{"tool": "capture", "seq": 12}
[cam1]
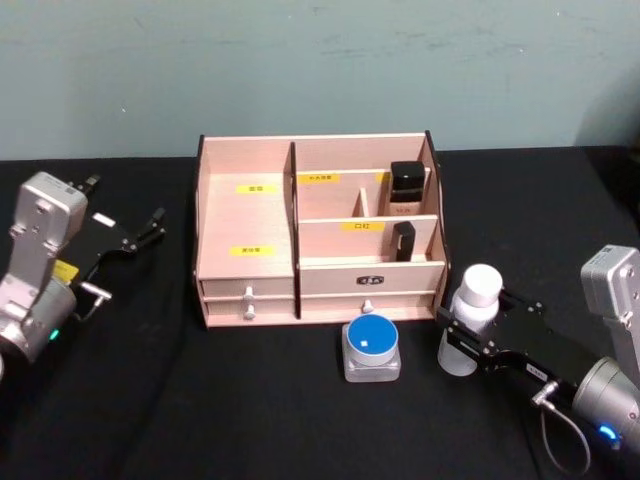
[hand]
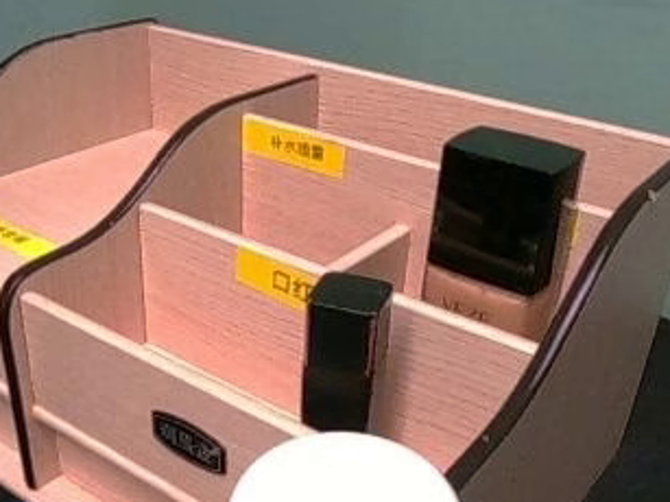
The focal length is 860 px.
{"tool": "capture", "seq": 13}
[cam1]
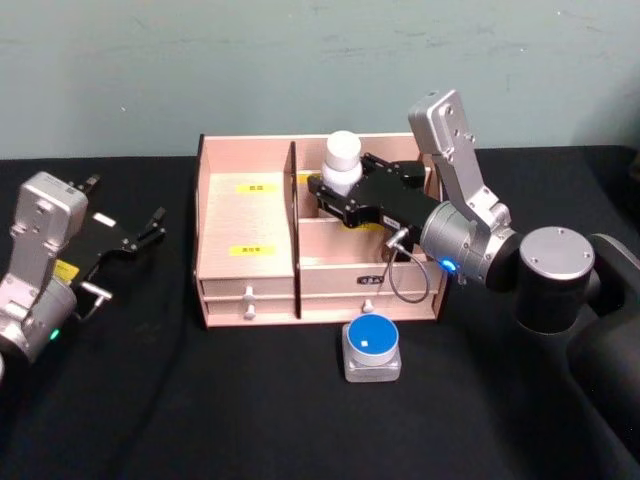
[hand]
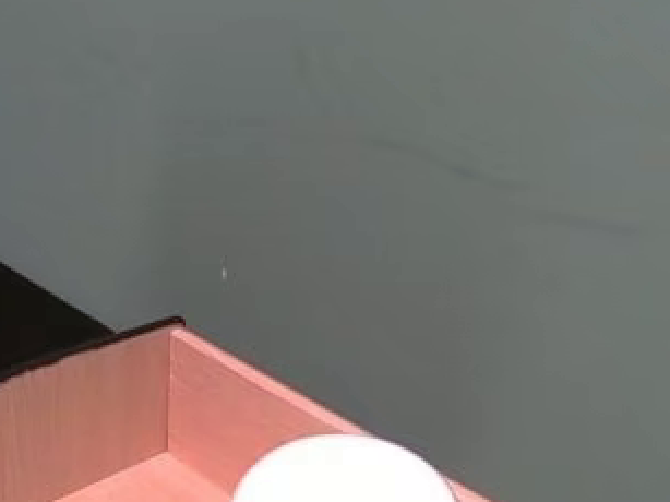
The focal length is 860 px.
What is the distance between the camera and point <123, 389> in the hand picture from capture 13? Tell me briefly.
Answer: 299mm from the camera.
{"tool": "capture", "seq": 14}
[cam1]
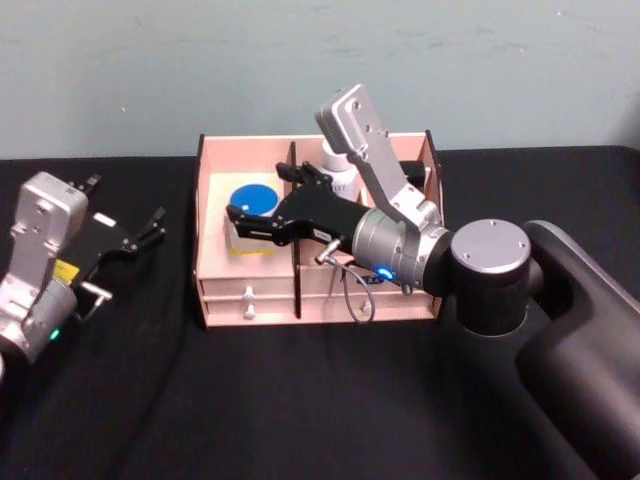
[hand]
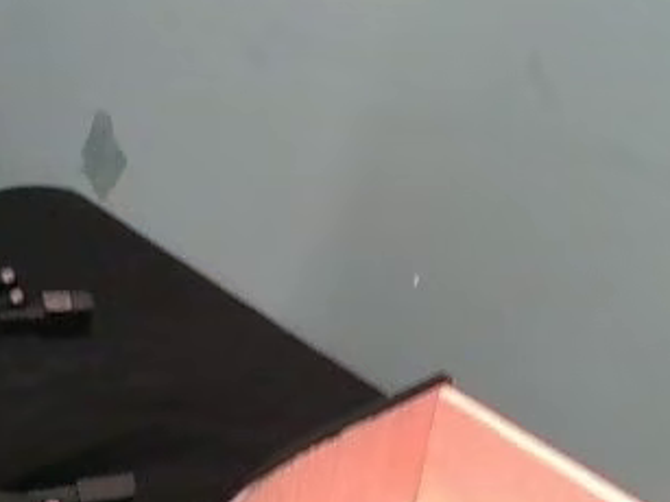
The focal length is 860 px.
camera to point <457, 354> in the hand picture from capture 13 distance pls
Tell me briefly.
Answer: Roughly 414mm.
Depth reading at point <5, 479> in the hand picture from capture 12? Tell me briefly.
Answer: Point <5, 479> in the hand picture from capture 12 sits about 322mm away.
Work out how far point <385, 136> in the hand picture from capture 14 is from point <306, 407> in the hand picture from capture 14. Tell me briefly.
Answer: My estimate is 163mm.
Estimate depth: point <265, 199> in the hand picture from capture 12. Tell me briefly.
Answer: Its depth is about 361mm.
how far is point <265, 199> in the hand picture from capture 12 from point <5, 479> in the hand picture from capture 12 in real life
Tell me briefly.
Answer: About 154mm, straight-line.
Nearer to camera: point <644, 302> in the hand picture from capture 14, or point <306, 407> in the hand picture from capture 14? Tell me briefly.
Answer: Point <644, 302> in the hand picture from capture 14.
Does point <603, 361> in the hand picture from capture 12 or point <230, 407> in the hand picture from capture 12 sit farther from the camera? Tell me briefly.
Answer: Point <603, 361> in the hand picture from capture 12 lies farther out.
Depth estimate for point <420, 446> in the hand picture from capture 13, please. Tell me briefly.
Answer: 440mm, roughly.
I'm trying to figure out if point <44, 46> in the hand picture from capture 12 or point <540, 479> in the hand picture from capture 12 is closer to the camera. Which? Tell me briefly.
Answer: Point <540, 479> in the hand picture from capture 12, by the look of it.
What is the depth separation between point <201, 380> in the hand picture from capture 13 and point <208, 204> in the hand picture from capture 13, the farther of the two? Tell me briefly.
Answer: It's 211mm deeper.
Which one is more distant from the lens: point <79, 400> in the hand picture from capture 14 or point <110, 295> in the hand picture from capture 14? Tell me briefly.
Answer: I'd go with point <110, 295> in the hand picture from capture 14.
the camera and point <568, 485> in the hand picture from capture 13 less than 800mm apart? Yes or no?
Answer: Yes.
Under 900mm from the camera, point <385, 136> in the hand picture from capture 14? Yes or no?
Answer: Yes.
